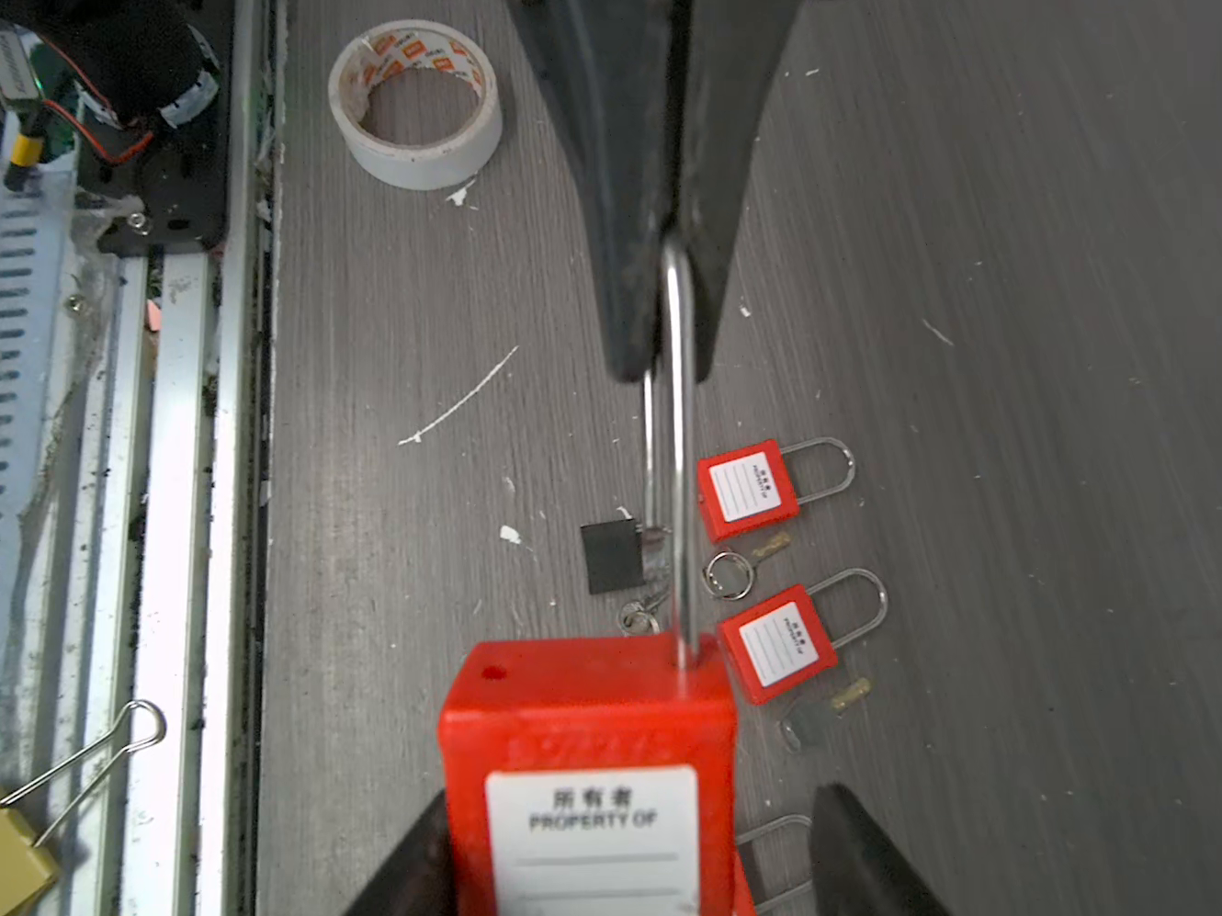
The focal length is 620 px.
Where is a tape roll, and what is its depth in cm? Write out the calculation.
Location: (408, 44)
Opposite edges: (397, 20), (434, 188)
Size in the image = sqrt((434 - 397)^2 + (188 - 20)^2) = 172 px
Actual size: about 9.9 cm
Distance from the camera = focal length * actual size / size in the image = 620 * 9.9 / 172 = 35.7 cm
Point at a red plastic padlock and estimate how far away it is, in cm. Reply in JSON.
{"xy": [782, 649], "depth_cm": 29.3}
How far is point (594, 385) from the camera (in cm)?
34.1
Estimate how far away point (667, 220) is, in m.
0.081
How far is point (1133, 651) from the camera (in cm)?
33.0
